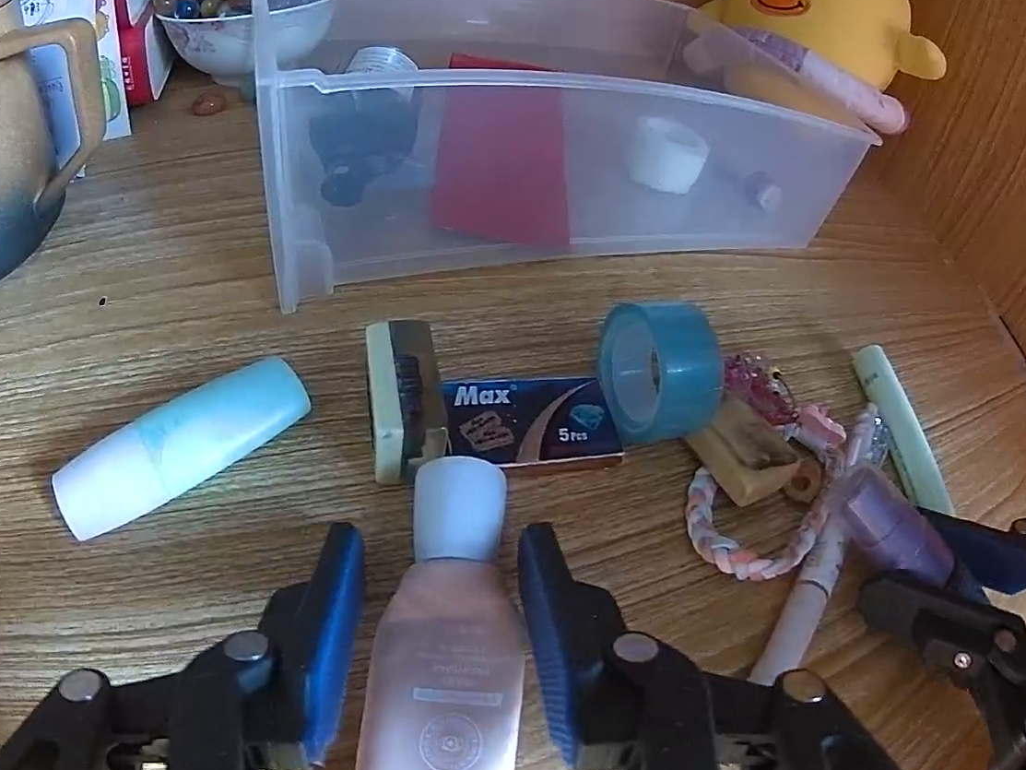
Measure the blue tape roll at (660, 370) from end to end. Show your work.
Actual span ~ 3.6 cm
Edge pixels: (658, 301), (661, 440)
Span in pixels = sqrt((661 - 658)**2 + (440 - 301)**2) = 139 px
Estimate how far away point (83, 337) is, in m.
0.160
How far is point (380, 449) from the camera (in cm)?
13.0
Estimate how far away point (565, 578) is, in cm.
9.7
